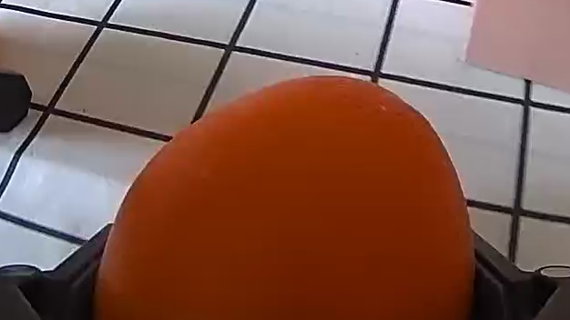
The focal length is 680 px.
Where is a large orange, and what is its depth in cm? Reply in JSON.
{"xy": [290, 262], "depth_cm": 9.2}
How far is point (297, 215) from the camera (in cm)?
9.5
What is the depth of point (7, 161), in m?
0.19
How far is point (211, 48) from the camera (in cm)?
21.8
